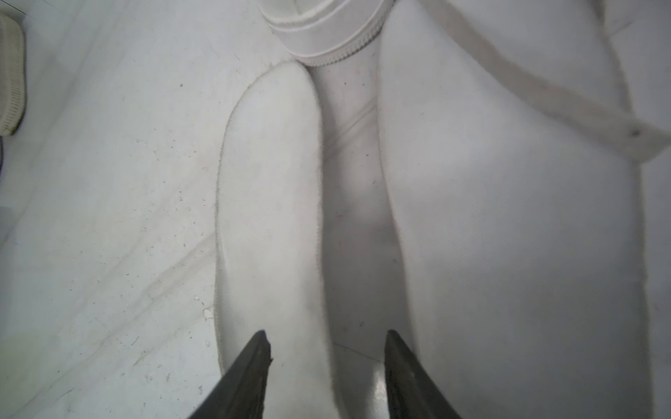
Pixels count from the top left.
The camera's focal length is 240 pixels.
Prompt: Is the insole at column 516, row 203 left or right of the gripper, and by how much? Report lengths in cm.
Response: About 8 cm to the right.

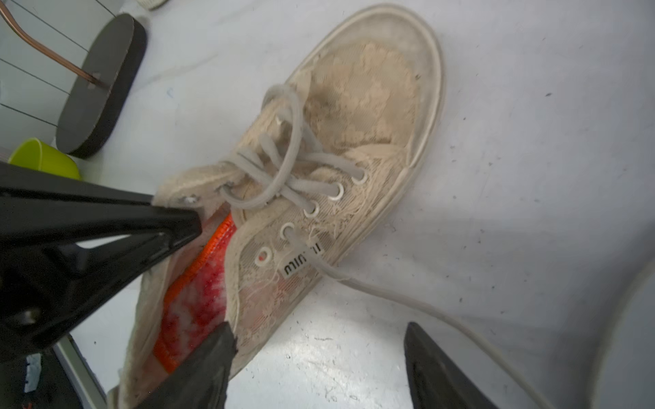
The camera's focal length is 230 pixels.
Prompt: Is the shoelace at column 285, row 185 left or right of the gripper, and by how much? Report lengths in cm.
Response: About 2 cm to the left.

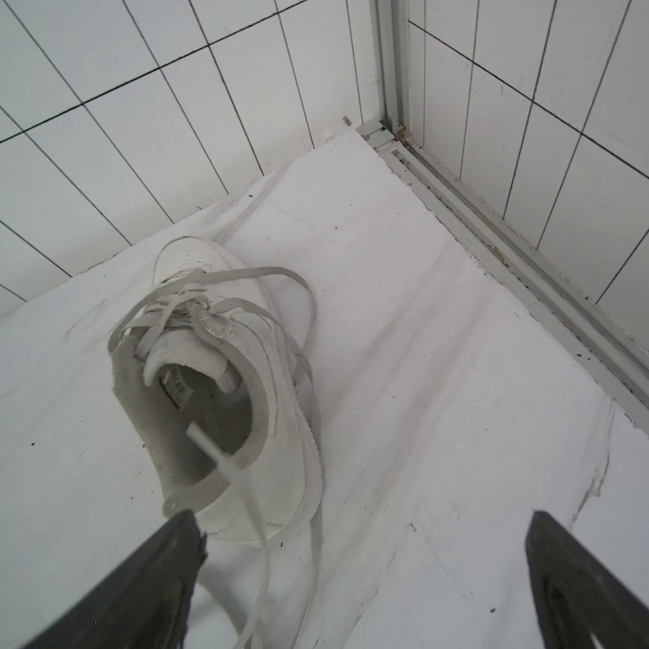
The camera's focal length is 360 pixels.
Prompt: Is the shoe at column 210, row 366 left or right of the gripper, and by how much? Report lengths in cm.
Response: About 10 cm to the left.

